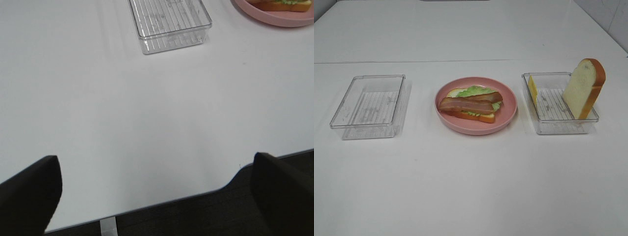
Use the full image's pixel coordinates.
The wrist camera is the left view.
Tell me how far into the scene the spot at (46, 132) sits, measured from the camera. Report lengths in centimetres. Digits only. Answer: 37.8
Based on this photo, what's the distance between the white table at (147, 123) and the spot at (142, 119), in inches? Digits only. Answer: 0.4
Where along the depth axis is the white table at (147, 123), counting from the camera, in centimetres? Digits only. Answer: 38.4
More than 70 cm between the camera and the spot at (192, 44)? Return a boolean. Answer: False
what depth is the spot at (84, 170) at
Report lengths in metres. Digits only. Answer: 0.348
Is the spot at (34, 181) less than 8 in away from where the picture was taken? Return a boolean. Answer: True
